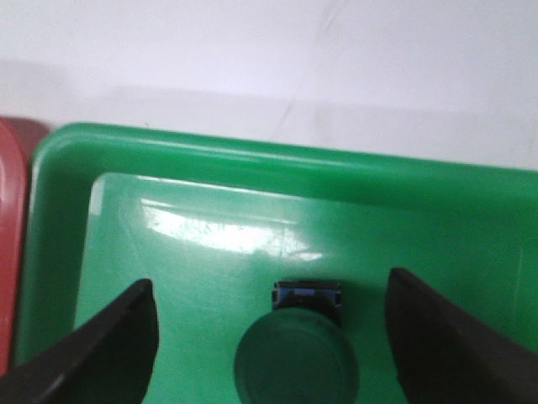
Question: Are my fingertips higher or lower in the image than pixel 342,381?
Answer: Higher.

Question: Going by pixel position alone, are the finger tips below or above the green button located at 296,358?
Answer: Above.

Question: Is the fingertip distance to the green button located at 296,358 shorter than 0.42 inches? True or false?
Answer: False.

